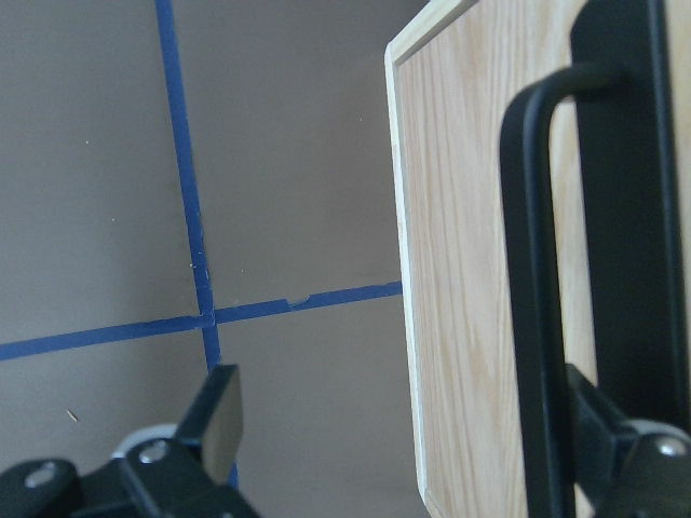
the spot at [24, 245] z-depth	30.5 cm
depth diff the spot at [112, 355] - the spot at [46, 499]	23.7 cm
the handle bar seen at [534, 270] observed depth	12.9 cm
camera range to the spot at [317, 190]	34.3 cm
